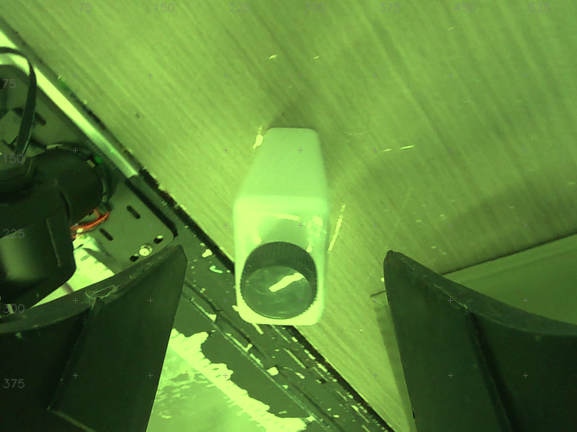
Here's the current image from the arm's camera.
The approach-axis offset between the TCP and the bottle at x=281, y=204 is 0.9 inches.
